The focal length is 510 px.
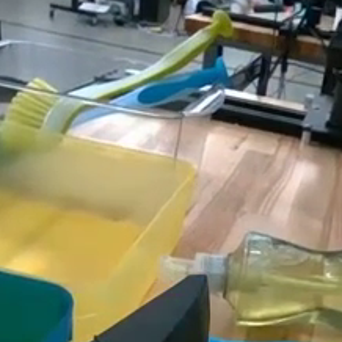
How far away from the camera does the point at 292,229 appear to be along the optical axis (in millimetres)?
497

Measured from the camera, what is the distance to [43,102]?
494 millimetres

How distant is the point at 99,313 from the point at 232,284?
9.5cm

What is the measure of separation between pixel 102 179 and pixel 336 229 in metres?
0.235

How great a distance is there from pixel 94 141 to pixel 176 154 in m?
0.070

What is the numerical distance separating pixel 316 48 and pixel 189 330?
5.720 ft

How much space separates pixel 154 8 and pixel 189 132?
4502 millimetres

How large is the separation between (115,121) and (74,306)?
0.215 metres

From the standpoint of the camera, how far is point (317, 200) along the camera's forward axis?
57.0 centimetres

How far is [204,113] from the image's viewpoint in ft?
1.609

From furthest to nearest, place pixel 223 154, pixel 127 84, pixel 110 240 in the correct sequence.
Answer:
pixel 223 154, pixel 127 84, pixel 110 240

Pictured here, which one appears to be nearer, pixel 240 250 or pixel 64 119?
pixel 240 250

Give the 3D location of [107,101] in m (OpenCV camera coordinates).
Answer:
(-0.060, -0.069, 0.543)

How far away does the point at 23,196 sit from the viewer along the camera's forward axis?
1.647 feet

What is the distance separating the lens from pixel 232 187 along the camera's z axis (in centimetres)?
58.6

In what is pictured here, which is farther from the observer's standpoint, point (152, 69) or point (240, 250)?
point (152, 69)

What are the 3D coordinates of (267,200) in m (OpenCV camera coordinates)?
(0.108, 0.032, 0.561)

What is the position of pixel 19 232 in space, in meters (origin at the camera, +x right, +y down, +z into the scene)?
(-0.123, 0.053, 0.454)

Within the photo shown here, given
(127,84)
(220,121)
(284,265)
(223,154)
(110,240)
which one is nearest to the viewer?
(284,265)

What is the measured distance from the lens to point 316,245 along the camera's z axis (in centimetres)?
47.3

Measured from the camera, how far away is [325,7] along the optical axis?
5.385ft

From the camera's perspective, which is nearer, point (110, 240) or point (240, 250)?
point (240, 250)

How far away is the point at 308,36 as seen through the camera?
171.1cm
